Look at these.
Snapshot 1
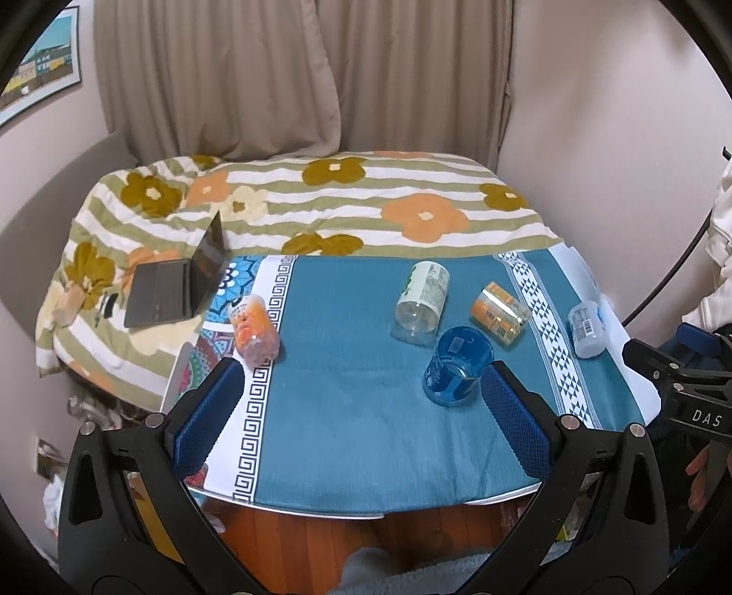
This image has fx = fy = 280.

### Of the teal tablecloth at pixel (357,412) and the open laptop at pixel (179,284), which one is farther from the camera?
the open laptop

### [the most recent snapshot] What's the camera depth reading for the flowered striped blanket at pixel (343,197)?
990mm

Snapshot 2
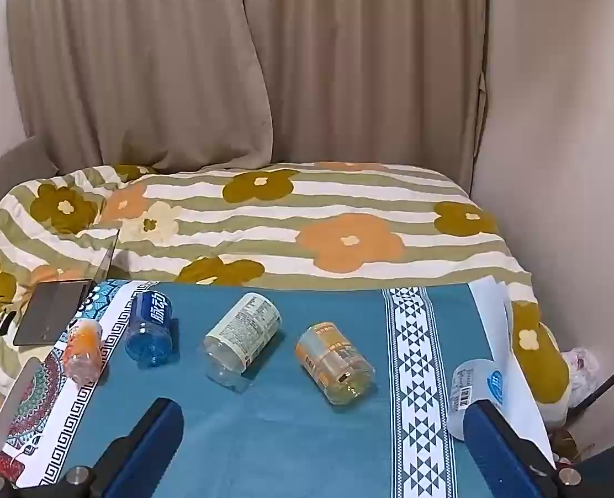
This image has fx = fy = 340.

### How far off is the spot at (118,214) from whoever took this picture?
1197mm

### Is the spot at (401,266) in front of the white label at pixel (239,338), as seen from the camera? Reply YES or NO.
NO

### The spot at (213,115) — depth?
1382mm

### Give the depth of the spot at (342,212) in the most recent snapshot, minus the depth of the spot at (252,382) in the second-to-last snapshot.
730mm

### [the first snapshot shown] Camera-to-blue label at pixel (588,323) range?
329mm

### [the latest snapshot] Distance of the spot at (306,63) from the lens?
1293mm

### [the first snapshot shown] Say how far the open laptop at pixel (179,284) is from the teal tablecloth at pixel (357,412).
698mm

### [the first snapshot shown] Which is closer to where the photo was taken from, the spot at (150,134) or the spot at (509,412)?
the spot at (509,412)

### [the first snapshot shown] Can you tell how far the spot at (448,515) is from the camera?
225mm

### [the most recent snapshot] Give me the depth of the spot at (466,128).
1339mm

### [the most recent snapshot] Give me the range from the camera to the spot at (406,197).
1150mm

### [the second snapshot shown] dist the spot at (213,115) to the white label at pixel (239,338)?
1273mm

